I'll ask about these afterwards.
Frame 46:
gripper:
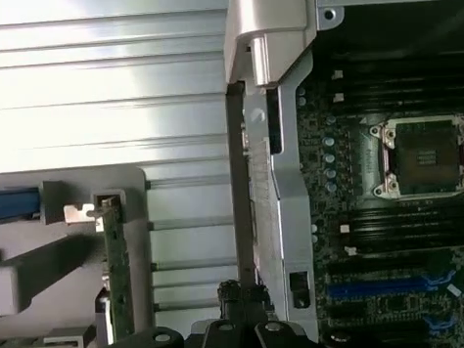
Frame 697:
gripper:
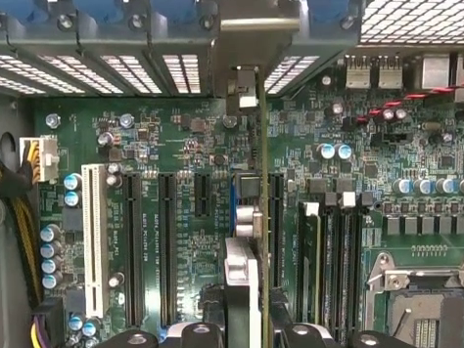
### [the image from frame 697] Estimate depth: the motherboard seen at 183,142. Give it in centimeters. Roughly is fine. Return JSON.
{"result_cm": 22}

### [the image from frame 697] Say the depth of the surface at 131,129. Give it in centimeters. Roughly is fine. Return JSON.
{"result_cm": 22}

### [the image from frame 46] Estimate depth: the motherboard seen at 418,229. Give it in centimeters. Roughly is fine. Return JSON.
{"result_cm": 36}

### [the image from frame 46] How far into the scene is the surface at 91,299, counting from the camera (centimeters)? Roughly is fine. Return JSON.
{"result_cm": 36}

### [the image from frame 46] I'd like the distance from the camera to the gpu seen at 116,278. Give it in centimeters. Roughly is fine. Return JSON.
{"result_cm": 30}

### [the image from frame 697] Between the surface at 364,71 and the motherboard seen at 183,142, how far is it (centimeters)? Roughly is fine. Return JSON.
{"result_cm": 11}

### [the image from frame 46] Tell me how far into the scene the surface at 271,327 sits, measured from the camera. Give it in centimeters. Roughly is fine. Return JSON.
{"result_cm": 11}

